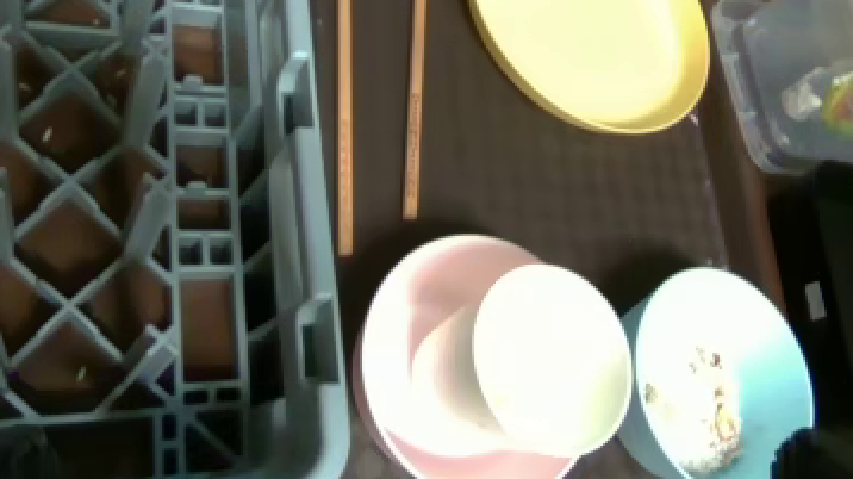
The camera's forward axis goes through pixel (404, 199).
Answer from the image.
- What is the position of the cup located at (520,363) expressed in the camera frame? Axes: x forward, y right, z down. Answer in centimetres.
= (30.7, 4.5, 6.5)
